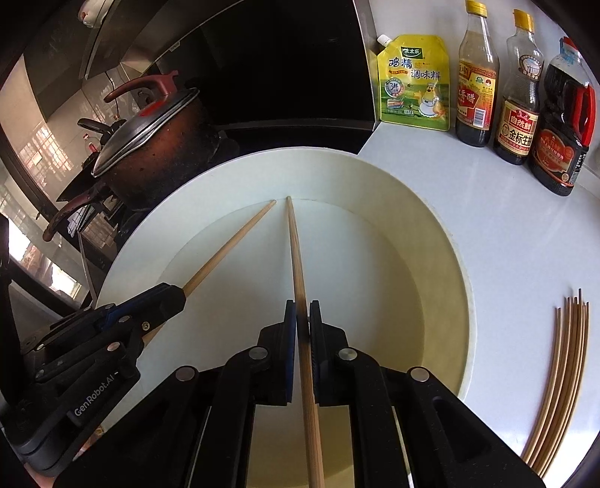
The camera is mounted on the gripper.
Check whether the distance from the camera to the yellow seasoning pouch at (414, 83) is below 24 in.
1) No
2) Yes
2)

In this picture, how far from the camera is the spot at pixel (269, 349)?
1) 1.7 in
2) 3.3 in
2)

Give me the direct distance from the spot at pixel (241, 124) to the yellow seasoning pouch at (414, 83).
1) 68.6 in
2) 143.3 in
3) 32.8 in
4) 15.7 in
4)

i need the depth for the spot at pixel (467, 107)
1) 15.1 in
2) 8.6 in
2)

